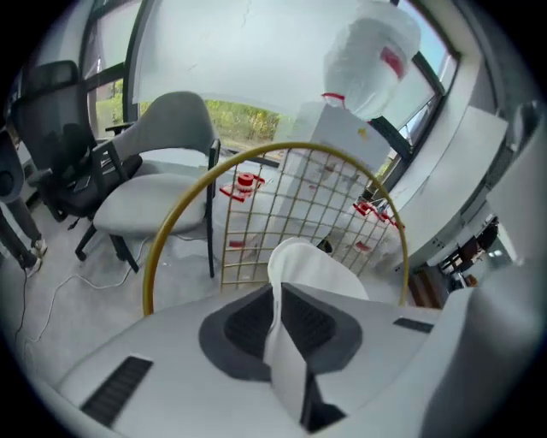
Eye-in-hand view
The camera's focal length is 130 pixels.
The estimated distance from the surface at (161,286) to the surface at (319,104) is 1067 millimeters.
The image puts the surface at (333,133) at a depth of 307 millimeters.
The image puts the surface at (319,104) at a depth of 291 millimeters.
